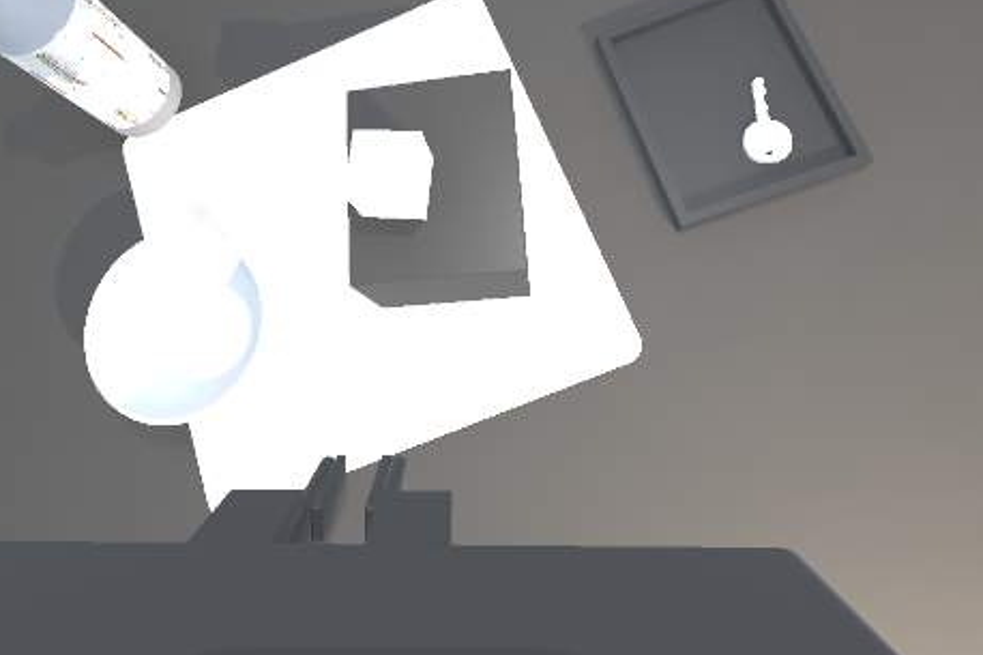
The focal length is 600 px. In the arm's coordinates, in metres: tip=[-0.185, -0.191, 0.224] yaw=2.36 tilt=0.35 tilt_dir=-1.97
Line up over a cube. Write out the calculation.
Cube: pixel (389, 175)
Spot straight below the gripper: (472, 439)
Offset right in the picture ≈ -0.026 m
Offset up in the picture ≈ 0.127 m
Picture right, in the arm's axes = (cos(yaw), sin(yaw)) = (cos(2.36), sin(2.36)) = (-0.710, 0.704)
Picture up, in the arm's axes = (-sin(yaw), cos(yaw)) = (-0.704, -0.710)
Move = offset right × picture right + offset up × picture up = -0.026 × (-0.710, 0.704) + 0.127 × (-0.704, -0.710) = (-0.071, -0.108) m
Goal = tip + move = (-0.185, -0.191) + (-0.071, -0.108) = (-0.256, -0.299) m
Distance to move = √((-0.071)² + (-0.108)²) = 0.129 m
Already lined up (within 0.02 m)? 0.129 ≥ 0.02, so no
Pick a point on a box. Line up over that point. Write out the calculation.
Box: pixel (460, 200)
Spot straight below the gripper: (472, 439)
Offset right in the picture ≈ 0.003 m
Offset up in the picture ≈ 0.126 m
Picture right, in the arm's axes = (cos(yaw), sin(yaw)) = (cos(2.36), sin(2.36)) = (-0.710, 0.704)
Picture up, in the arm's axes = (-sin(yaw), cos(yaw)) = (-0.704, -0.710)
Move = offset right × picture right + offset up × picture up = 0.003 × (-0.710, 0.704) + 0.126 × (-0.704, -0.710) = (-0.091, -0.087) m
Goal = tip + move = (-0.185, -0.191) + (-0.091, -0.087) = (-0.276, -0.278) m
Distance to move = √((-0.091)² + (-0.087)²) = 0.126 m
Already lined up (within 0.02 m)? 0.126 ≥ 0.02, so no
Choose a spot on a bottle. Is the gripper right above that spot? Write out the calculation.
Bottle: pixel (35, 13)
Spot straight below the gripper: (472, 439)
Offset right in the picture ≈ -0.223 m
Offset up in the picture ≈ 0.227 m
Picture right, in the arm's axes = (cos(yaw), sin(yaw)) = (cos(2.36), sin(2.36)) = (-0.710, 0.704)
Picture up, in the arm's axes = (-sin(yaw), cos(yaw)) = (-0.704, -0.710)
Move = offset right × picture right + offset up × picture up = -0.223 × (-0.710, 0.704) + 0.227 × (-0.704, -0.710) = (-0.001, -0.318) m
Goal = tip + move = (-0.185, -0.191) + (-0.001, -0.318) = (-0.186, -0.509) m
Distance to move = √((-0.001)² + (-0.318)²) = 0.318 m
Lined up (within 0.02 m)? 0.318 ≥ 0.02, so no
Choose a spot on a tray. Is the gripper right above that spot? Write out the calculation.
Tray: pixel (711, 106)
Spot straight below the gripper: (472, 439)
Offset right in the picture ≈ 0.153 m
Offset up in the picture ≈ 0.204 m
Picture right, in the arm's axes = (cos(yaw), sin(yaw)) = (cos(2.36), sin(2.36)) = (-0.710, 0.704)
Picture up, in the arm's axes = (-sin(yaw), cos(yaw)) = (-0.704, -0.710)
Move = offset right × picture right + offset up × picture up = 0.153 × (-0.710, 0.704) + 0.204 × (-0.704, -0.710) = (-0.252, -0.037) m
Goal = tip + move = (-0.185, -0.191) + (-0.252, -0.037) = (-0.437, -0.228) m
Distance to move = √((-0.252)² + (-0.037)²) = 0.255 m
Lined up (within 0.02 m)? 0.255 ≥ 0.02, so no
